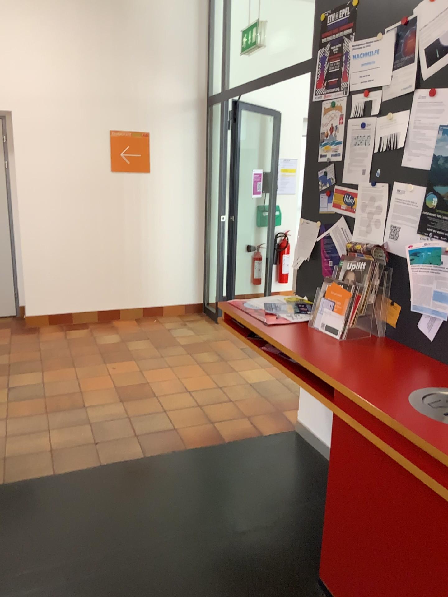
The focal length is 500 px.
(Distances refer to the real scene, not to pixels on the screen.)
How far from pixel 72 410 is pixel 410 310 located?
2.31 metres

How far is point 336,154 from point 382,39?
1.81 ft

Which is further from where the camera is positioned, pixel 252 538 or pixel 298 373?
pixel 252 538

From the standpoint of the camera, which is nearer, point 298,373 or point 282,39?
point 298,373

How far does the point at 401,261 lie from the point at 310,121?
3.36 ft

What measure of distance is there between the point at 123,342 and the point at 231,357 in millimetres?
1039

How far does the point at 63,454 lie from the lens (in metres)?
2.81

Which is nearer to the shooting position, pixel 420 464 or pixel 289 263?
pixel 420 464

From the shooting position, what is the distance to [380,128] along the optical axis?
2189mm

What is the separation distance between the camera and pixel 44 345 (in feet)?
14.9

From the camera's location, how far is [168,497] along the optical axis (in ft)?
8.13

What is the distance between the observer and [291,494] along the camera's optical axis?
2521 mm

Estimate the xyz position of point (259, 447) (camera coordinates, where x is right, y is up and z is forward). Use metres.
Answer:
(0.21, -0.93, 2.95)

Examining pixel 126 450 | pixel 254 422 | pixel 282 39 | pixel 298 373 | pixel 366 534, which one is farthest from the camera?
pixel 282 39

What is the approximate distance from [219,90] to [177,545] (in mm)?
4160

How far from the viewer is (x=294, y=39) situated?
3.51 meters

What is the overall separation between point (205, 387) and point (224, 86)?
2913 millimetres

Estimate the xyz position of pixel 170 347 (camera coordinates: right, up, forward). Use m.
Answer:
(-0.49, -0.51, 4.58)

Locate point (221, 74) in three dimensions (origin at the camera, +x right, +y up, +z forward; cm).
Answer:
(-1, 212, 484)

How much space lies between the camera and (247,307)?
2.66 metres

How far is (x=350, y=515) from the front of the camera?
175cm

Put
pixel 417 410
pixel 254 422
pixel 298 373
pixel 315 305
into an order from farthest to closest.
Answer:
pixel 254 422
pixel 315 305
pixel 298 373
pixel 417 410

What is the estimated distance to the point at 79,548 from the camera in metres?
2.12
